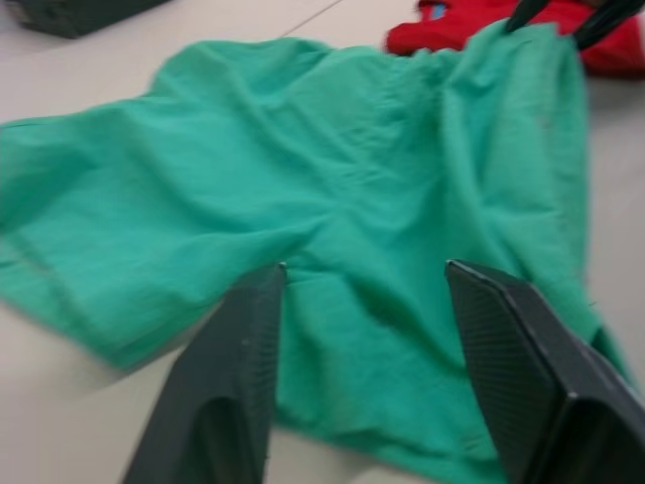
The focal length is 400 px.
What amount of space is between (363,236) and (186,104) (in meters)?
0.14

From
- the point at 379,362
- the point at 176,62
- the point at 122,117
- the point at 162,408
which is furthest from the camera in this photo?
the point at 176,62

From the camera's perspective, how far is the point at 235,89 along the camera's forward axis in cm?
23.9

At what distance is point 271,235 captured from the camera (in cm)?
16.7

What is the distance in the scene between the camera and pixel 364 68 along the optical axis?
269mm

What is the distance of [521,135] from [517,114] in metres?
0.02

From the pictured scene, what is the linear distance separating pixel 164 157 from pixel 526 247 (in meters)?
0.17

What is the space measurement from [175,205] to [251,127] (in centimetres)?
7.3

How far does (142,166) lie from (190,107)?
2.20 inches

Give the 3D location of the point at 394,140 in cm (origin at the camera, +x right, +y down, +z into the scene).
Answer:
(4.1, -5.8, 23.0)

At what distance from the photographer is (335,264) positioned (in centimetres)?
15.8

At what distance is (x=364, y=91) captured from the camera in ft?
0.85

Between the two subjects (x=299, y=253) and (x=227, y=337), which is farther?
(x=299, y=253)

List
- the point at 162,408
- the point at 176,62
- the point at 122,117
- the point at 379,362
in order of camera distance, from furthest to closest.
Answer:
the point at 176,62 > the point at 122,117 > the point at 379,362 > the point at 162,408

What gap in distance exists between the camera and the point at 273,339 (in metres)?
0.08

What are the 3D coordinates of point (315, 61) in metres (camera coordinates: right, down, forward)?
(-0.006, -0.142, 0.312)

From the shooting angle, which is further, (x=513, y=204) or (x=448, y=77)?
(x=448, y=77)

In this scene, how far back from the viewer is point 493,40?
0.818 ft

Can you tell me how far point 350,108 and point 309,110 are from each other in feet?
0.09

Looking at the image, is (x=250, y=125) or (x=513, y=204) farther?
(x=250, y=125)

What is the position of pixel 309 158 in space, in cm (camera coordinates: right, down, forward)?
(-0.7, -4.5, 22.0)

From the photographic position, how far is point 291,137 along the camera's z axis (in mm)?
233

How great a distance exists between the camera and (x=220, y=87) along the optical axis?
9.48 inches
